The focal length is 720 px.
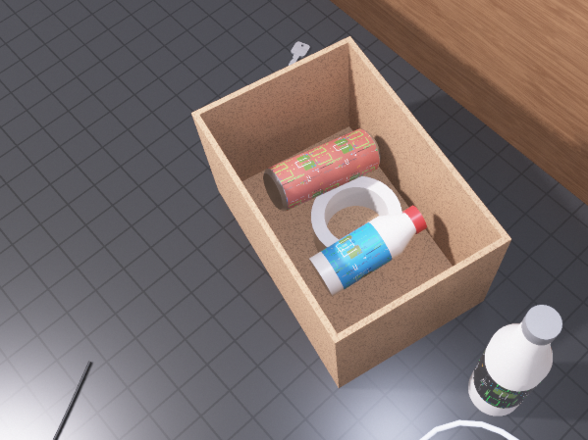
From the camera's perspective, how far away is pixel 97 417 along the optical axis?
2.650 feet

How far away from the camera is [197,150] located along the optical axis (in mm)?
959

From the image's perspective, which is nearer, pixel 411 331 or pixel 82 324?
pixel 411 331

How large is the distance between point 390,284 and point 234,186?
229 mm

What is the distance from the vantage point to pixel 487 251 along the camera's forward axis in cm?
67.8

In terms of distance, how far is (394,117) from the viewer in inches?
31.10

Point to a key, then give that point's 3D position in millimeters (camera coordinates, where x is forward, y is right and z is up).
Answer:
(298, 51), at (1018, 7, 240)

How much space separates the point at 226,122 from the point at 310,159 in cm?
10.3

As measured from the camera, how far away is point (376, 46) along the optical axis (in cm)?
101.7

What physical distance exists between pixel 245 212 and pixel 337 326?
17.7 centimetres

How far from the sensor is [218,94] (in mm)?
998

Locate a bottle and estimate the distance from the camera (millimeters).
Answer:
(514, 362), 632 millimeters

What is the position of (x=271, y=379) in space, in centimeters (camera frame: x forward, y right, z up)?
(81.1, -2.5, -18.1)

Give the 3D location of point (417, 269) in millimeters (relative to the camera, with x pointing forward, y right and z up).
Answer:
(854, 149, -60)

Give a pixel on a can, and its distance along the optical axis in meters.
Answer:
(321,170), 0.809 meters

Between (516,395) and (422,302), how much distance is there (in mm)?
129

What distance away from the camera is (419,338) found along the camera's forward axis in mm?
814

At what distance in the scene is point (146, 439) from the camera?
2.600 feet
